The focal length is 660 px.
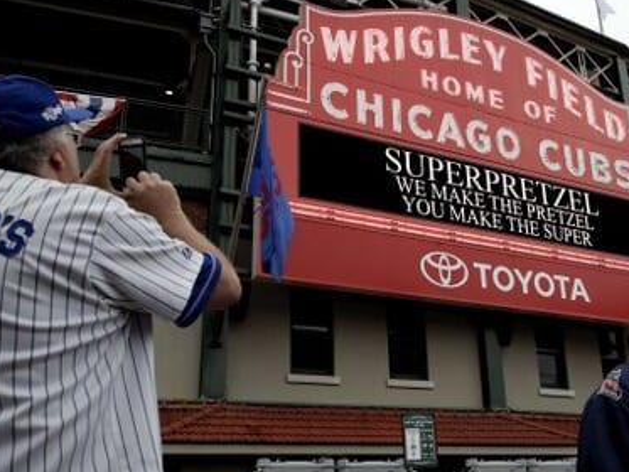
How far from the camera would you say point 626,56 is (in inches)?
721

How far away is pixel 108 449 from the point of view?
1559mm

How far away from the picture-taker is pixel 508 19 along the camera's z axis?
55.6 feet

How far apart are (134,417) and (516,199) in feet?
41.6

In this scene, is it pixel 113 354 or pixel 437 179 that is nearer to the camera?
pixel 113 354

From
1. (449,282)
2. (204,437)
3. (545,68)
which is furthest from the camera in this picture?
(545,68)

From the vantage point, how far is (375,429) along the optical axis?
11.2m

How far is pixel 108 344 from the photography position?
1.68 metres

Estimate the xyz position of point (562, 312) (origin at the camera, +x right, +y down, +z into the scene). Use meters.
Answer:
(4.97, 1.53, 12.80)

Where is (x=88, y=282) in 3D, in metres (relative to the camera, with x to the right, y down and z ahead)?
(-0.54, 0.11, 1.68)

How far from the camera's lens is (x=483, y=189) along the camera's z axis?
43.2ft

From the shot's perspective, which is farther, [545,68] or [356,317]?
[545,68]

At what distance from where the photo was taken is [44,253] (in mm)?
1678

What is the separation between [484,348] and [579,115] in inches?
248

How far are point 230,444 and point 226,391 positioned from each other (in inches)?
41.9

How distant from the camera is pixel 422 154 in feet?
42.2

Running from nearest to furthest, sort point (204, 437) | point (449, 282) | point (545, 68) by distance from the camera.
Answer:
point (204, 437) < point (449, 282) < point (545, 68)

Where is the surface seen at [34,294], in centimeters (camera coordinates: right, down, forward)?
(-65, 14, 165)

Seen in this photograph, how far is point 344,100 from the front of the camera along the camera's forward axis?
12591 millimetres

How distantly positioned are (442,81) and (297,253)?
18.2 ft

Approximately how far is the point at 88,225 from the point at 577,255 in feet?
42.8

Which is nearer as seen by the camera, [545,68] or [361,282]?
[361,282]

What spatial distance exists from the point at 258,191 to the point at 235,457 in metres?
4.19
